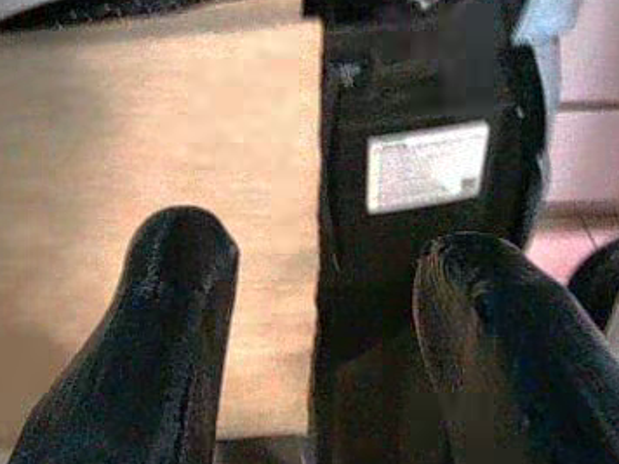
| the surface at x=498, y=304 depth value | 8.0 centimetres. |
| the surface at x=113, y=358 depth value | 6.7 centimetres. |
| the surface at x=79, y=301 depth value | 40.6 centimetres. |
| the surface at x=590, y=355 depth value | 7.2 centimetres. |
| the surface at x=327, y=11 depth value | 34.5 centimetres. |
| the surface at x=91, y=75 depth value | 32.9 centimetres. |
